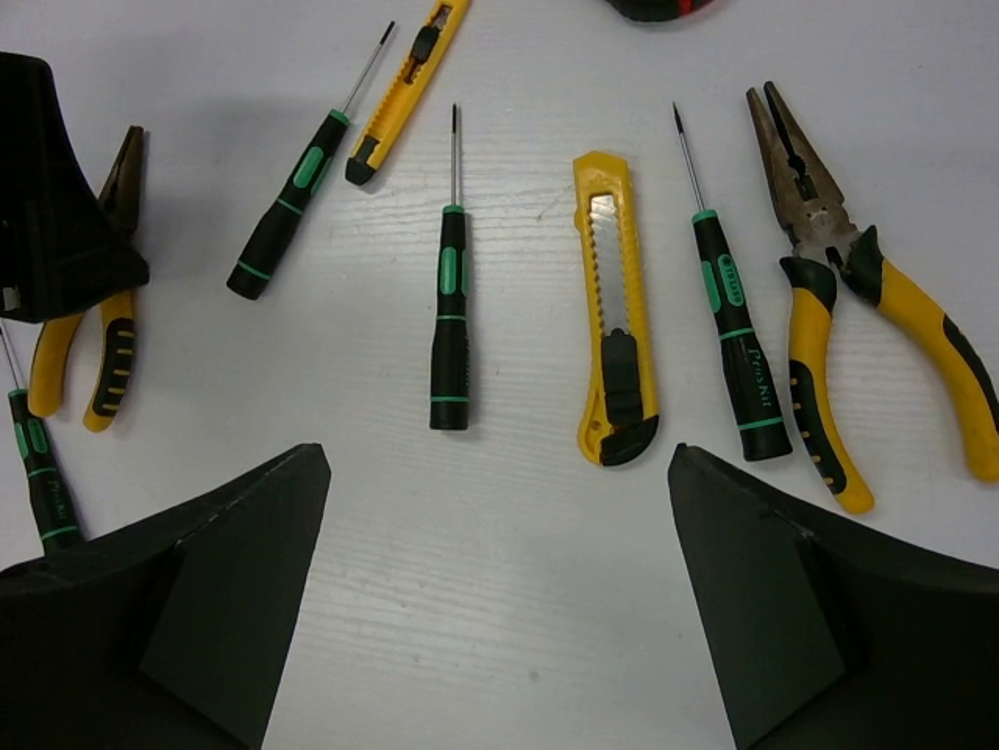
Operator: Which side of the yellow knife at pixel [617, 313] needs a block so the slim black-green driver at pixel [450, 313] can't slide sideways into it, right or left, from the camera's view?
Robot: left
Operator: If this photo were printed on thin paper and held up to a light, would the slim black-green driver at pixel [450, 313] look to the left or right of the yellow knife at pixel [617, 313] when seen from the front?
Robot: left
